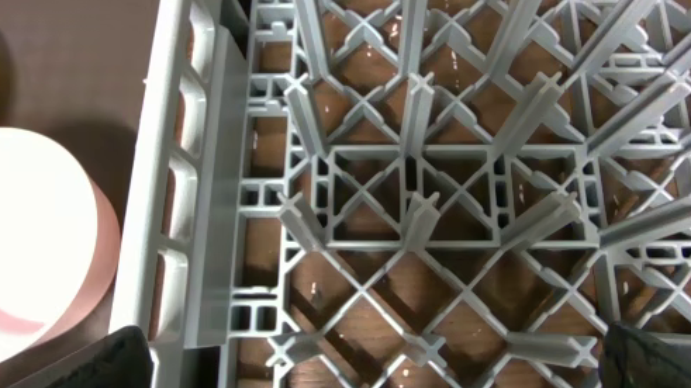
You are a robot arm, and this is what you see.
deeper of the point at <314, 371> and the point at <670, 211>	point at <314, 371>
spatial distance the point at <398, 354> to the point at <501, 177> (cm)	11
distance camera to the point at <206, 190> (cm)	22
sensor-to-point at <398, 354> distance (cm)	24
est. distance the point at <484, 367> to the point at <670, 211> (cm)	12
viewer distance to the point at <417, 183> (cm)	25
